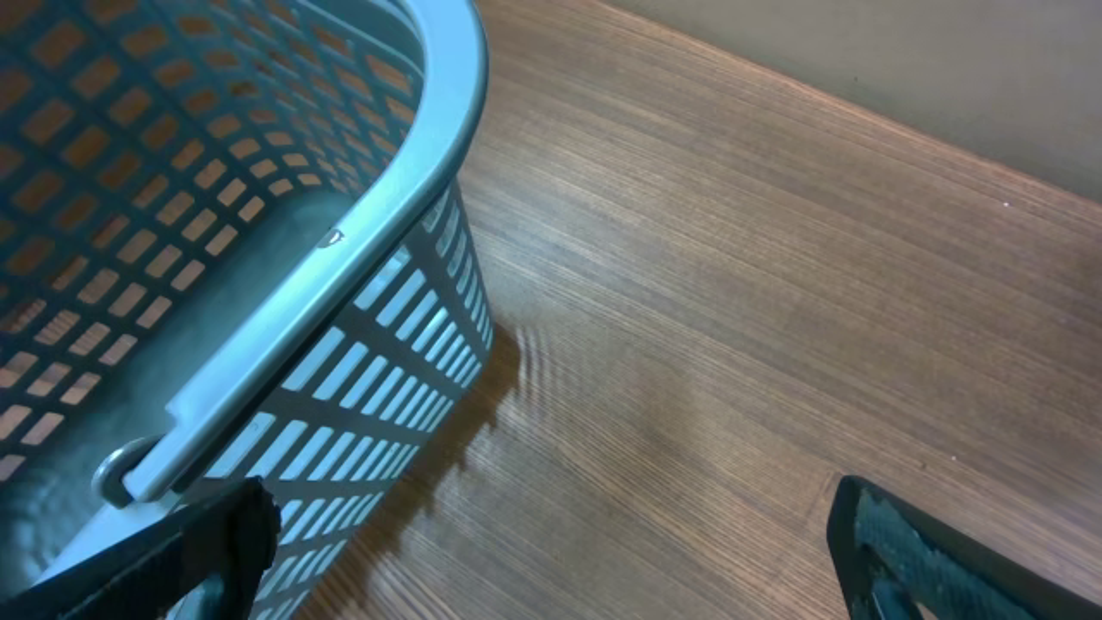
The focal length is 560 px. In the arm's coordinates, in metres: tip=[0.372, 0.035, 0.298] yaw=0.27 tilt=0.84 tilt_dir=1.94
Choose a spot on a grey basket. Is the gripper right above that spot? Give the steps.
Grey basket: pixel (247, 326)
Where the gripper would land: (597, 525)
Offset right in the picture ~ -0.084 m
Offset up in the picture ~ 0.046 m
Picture right, in the arm's axes = (cos(yaw), sin(yaw)) = (cos(0.27), sin(0.27)) = (0.964, 0.267)
Picture up, in the arm's axes = (-sin(yaw), cos(yaw)) = (-0.267, 0.964)
Move = offset right * picture right + offset up * picture up = -0.084 * (0.964, 0.267) + 0.046 * (-0.267, 0.964) = (-0.093, 0.022) m
Goal = tip + move = (0.372, 0.035) + (-0.093, 0.022) = (0.279, 0.057) m
Distance to move = sqrt((-0.093)**2 + 0.022**2) = 0.096 m
Lined up (within 0.02 m)? 0.096 >= 0.02, so no
